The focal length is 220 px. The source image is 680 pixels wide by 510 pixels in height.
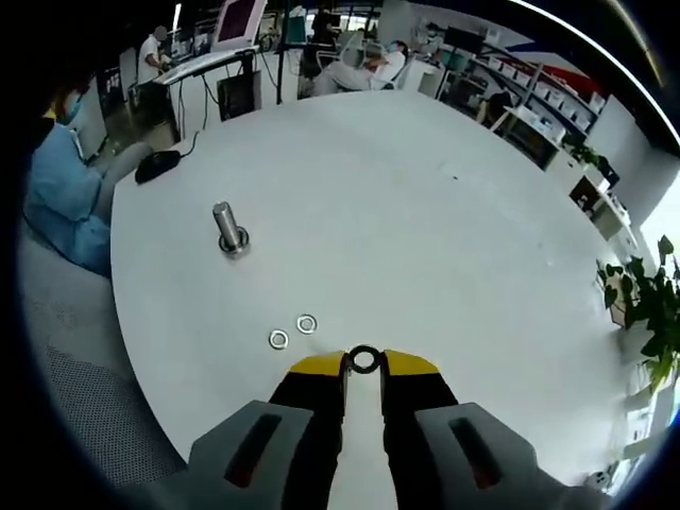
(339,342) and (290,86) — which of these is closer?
(339,342)

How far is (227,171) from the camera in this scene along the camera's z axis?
0.985 ft

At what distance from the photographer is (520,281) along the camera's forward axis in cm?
27.4

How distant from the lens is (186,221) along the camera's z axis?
0.769ft

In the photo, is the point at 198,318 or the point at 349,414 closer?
the point at 349,414

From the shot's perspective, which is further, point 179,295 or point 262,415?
point 179,295

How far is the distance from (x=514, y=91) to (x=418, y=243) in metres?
5.209

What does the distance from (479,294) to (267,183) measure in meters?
0.325

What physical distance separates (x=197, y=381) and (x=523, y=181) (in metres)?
0.789

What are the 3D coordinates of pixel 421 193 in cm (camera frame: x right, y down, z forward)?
(10.0, -9.3, 33.6)

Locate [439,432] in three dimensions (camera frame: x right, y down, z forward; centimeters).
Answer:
(2.2, 4.9, 4.4)

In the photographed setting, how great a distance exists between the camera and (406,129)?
0.487 m

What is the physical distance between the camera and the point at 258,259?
226mm

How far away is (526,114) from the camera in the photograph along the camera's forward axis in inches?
69.52

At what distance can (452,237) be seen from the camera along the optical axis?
293 mm

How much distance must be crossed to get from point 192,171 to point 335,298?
0.330 meters

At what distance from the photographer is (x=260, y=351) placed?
6.85 inches

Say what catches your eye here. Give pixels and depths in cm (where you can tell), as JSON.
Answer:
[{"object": "black mouse", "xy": [157, 165]}, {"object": "dark ring washer", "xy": [364, 358]}, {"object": "larger stud", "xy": [227, 227], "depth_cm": 19.0}]
